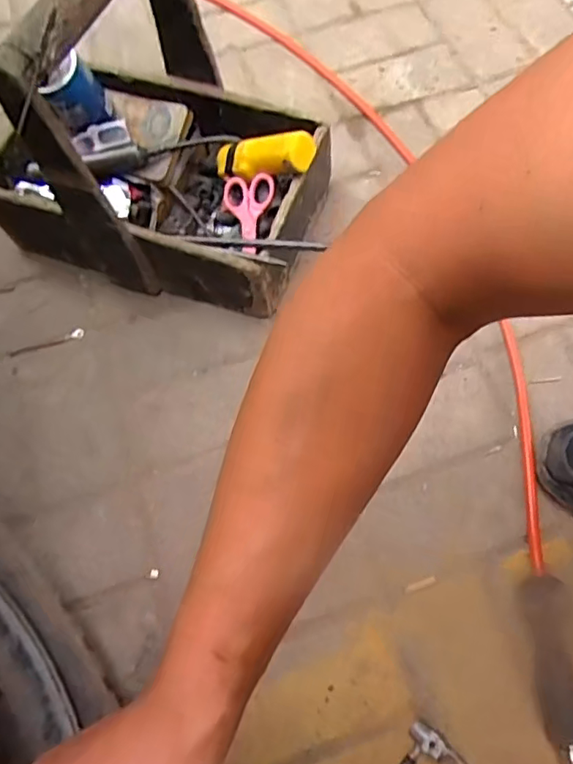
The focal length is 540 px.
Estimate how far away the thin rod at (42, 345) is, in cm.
63.3
